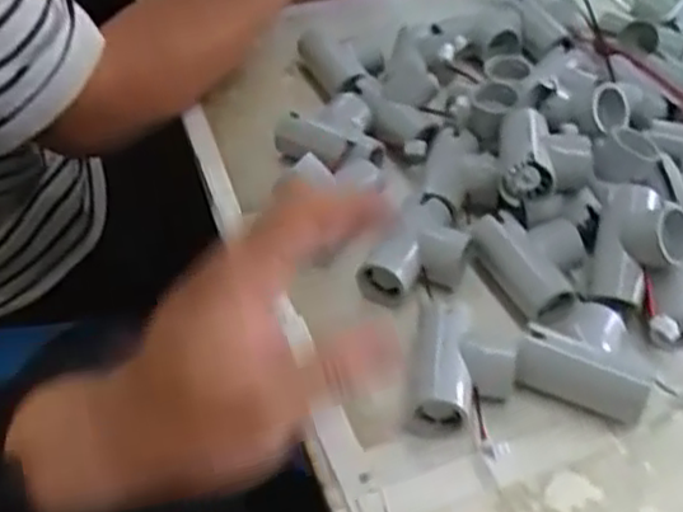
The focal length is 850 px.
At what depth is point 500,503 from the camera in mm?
432

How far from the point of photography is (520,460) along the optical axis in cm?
44.7

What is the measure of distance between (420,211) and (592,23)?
0.941ft

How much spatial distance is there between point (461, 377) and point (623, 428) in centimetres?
9.5

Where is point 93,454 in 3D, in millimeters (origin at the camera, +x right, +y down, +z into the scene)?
(-94, 76, 332)

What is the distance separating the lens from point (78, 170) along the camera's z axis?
0.784 m

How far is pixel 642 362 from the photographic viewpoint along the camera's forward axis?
1.575 ft

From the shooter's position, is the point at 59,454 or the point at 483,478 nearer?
the point at 59,454

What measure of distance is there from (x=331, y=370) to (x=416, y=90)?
14.67 inches

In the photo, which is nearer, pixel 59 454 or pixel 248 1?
pixel 59 454

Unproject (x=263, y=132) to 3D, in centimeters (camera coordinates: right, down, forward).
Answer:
(-6.1, -9.8, 68.6)

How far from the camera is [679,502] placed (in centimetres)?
42.7

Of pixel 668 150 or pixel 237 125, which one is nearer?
pixel 668 150

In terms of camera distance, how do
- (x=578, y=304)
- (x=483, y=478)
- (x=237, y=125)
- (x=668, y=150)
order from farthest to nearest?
1. (x=237, y=125)
2. (x=668, y=150)
3. (x=578, y=304)
4. (x=483, y=478)

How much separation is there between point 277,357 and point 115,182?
60.3 centimetres

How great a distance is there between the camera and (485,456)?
0.440 m

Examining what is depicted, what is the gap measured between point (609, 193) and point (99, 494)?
1.141 ft

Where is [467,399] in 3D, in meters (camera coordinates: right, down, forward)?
(0.067, 0.077, 0.453)

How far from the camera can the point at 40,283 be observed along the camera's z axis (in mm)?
826

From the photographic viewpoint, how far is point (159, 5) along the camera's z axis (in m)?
0.632

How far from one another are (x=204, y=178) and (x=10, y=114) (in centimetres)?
13.3

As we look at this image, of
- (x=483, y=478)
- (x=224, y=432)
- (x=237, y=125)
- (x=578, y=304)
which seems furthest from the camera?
(x=237, y=125)

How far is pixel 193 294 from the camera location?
327 millimetres
